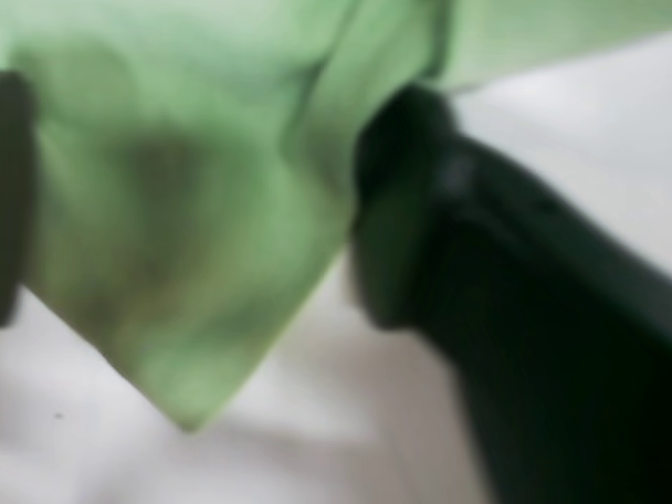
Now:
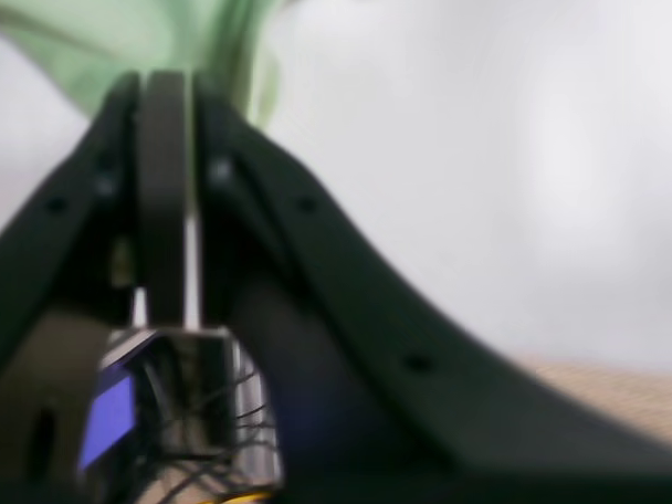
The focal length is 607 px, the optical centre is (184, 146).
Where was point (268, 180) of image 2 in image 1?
on the gripper
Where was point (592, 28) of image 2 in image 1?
out of view
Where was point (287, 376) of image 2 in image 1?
on the gripper
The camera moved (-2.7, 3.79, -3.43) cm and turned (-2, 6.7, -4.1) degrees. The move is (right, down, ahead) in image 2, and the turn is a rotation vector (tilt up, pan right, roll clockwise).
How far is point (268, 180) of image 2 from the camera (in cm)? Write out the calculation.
Same point in image 1: it moves with the camera, so can't triangulate
Estimated depth ≈ 8.7 cm
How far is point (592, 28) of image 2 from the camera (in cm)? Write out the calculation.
Same point in image 1: out of view, so can't triangulate
Estimated depth ≈ 15.4 cm
